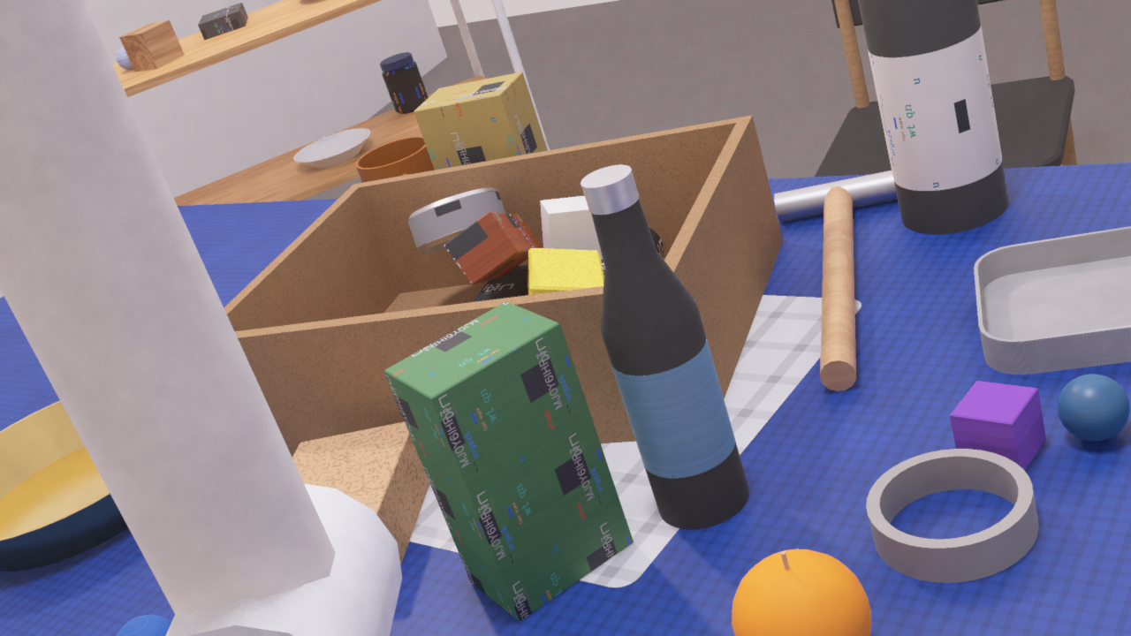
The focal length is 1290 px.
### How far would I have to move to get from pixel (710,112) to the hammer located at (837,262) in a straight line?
Pixel (710,112) and the hammer located at (837,262) sit about 3417 mm from each other.

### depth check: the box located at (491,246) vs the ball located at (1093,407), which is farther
As for the box located at (491,246) and the ball located at (1093,407), the farther away is the box.

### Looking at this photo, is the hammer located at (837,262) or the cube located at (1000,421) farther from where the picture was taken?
Of the hammer located at (837,262) and the cube located at (1000,421), the camera is farther from the hammer.

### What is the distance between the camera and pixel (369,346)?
Pixel (369,346) appears at a camera distance of 953 mm.

